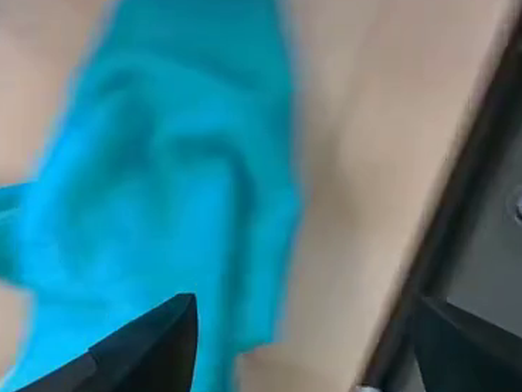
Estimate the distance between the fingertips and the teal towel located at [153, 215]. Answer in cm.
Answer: 11.3 cm
